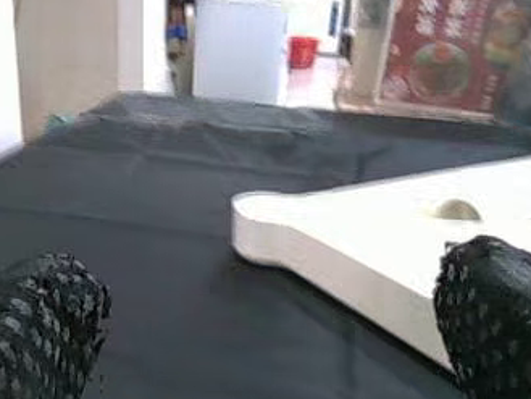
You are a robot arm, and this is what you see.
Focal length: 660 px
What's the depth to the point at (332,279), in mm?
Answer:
374 mm
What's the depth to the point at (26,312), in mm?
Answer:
75 mm
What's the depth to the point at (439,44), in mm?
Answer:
804 mm
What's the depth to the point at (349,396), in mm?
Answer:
296 mm
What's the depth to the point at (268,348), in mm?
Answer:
328 mm
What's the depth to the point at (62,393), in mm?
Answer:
78 mm
